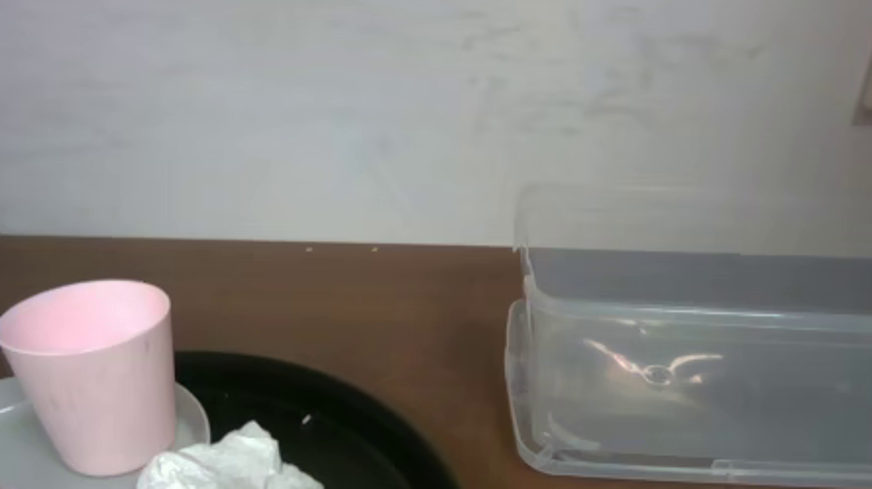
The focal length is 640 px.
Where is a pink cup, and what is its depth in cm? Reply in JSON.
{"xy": [110, 393], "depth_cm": 30.0}
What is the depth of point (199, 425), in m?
0.358
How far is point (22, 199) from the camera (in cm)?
62.3
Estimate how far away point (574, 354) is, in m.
0.314
